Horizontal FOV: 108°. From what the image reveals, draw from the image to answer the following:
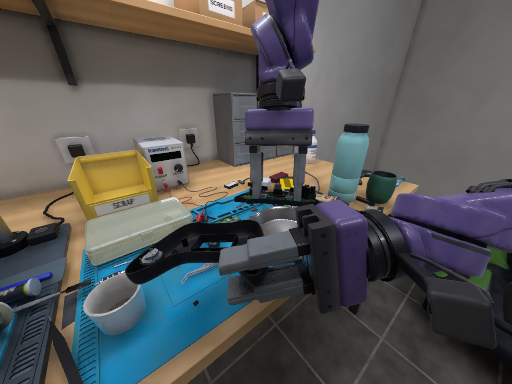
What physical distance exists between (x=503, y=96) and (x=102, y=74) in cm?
263.1

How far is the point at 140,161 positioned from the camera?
57.7cm

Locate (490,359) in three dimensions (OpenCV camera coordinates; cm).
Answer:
(103.1, 73.7, 82.3)

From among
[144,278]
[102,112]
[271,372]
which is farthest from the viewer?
[271,372]

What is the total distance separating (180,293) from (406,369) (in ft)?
3.56

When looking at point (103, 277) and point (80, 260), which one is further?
point (80, 260)

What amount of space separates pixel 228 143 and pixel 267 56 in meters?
0.62

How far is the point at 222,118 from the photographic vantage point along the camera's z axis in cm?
81.7

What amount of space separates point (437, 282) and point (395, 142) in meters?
2.56

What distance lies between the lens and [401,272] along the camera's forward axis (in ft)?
0.53

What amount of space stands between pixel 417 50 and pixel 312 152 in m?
1.96

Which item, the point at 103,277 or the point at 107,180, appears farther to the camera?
the point at 107,180

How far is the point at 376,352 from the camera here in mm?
844

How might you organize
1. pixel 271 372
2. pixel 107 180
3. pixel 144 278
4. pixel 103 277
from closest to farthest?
pixel 144 278, pixel 103 277, pixel 107 180, pixel 271 372

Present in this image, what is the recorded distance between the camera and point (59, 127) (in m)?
0.59

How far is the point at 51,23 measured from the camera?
0.49 meters

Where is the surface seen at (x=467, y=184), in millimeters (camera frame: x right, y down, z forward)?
(1988, -71, 1758)

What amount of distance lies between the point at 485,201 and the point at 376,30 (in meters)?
1.90

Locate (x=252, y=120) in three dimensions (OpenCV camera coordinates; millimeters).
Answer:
(-5, -101, 264)

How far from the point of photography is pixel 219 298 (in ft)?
0.92

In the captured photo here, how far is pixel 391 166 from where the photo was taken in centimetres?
220.4

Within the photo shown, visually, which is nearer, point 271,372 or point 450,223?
point 450,223

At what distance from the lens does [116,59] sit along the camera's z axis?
61.3 cm
